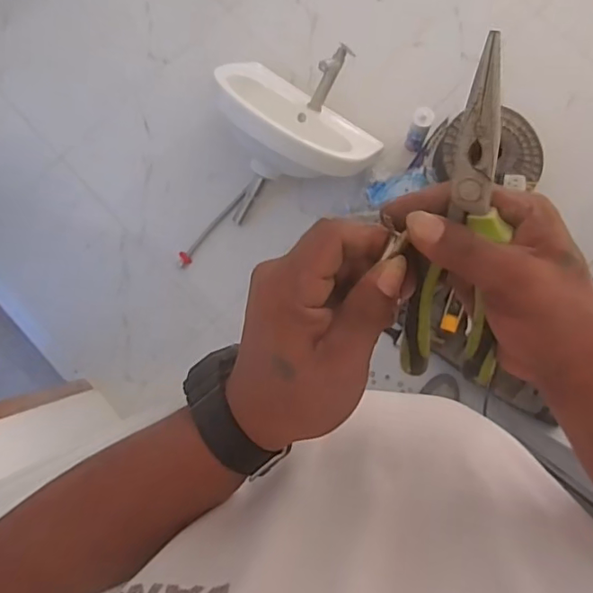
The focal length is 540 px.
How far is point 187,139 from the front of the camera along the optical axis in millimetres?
1469

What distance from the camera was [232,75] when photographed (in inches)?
50.88

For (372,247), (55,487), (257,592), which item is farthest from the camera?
(55,487)

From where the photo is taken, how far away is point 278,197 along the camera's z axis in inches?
55.57

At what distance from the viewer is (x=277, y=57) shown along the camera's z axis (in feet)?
4.80

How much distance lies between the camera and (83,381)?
1491 mm

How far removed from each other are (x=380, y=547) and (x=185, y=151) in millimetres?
1349

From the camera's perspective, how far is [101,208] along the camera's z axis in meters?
1.45

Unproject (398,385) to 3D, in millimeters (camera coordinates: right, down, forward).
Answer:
(267, 218, 1398)

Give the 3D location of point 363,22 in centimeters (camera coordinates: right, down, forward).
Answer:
(19.6, -79.4, 145.7)

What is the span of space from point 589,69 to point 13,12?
66.41 inches

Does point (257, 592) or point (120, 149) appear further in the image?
point (120, 149)

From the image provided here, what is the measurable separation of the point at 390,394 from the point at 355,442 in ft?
0.19

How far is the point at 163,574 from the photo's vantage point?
0.889ft

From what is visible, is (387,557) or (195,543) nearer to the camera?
(387,557)

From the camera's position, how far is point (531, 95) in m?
1.47

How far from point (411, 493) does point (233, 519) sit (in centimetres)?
9.7

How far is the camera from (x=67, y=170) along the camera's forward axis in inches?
57.34

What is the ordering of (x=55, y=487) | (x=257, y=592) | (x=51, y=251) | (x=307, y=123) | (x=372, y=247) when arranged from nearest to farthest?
(x=257, y=592), (x=372, y=247), (x=55, y=487), (x=307, y=123), (x=51, y=251)

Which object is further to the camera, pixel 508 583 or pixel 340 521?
pixel 340 521

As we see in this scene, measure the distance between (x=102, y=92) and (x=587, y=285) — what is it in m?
1.51

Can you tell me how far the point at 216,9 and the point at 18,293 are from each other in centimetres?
96.4

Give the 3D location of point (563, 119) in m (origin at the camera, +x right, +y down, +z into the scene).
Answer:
(0.765, -0.508, 1.423)
